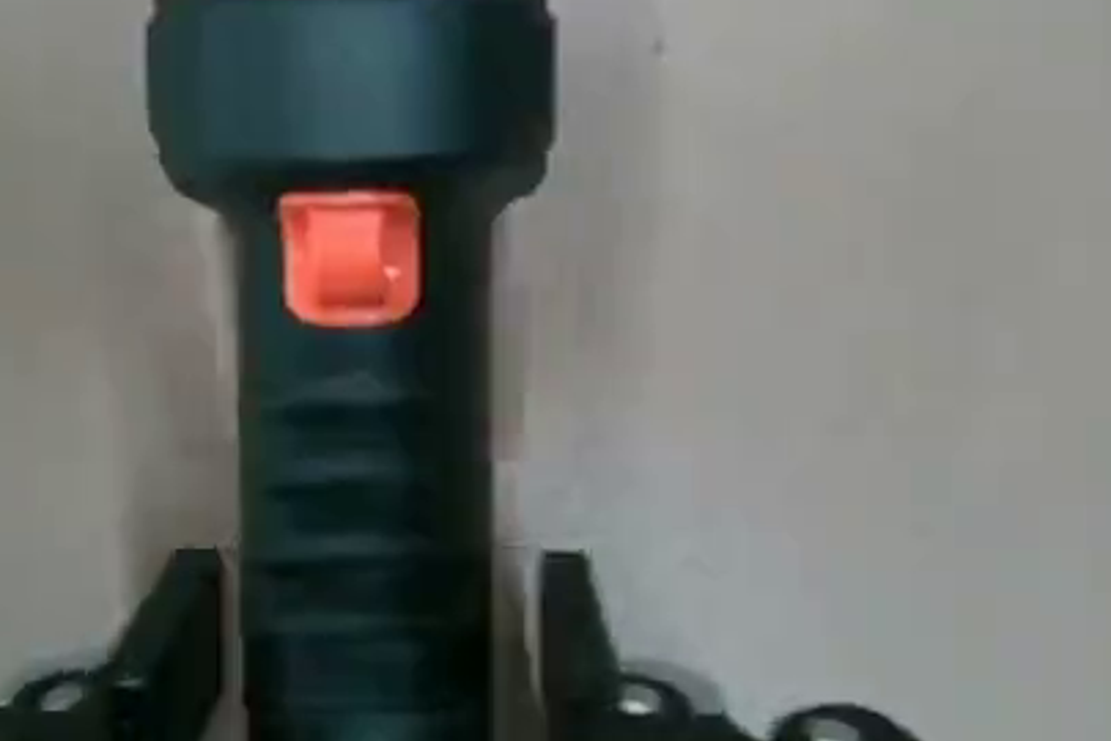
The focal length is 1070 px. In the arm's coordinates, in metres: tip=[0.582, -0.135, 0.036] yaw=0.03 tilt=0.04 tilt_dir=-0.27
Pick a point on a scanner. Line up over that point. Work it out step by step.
Scanner: pixel (360, 489)
Spot straight below the gripper: (384, 601)
Gap right in the picture ≈ -0.001 m
Gap up in the picture ≈ 0.029 m
Picture right, in the arm's axes = (cos(yaw), sin(yaw)) = (cos(0.03), sin(0.03)) = (1.000, 0.030)
Picture up, in the arm's axes = (-sin(yaw), cos(yaw)) = (-0.030, 1.000)
Move = gap right * picture right + gap up * picture up = -0.001 * (1.000, 0.030) + 0.029 * (-0.030, 1.000) = (-0.002, 0.029) m
Goal = tip + move = (0.582, -0.135) + (-0.002, 0.029) = (0.580, -0.106) m
Distance to move = sqrt((-0.002)^2 + 0.029^2) = 0.029 m
Lined up before the move (within 0.02 m)? 0.029 >= 0.02, so no
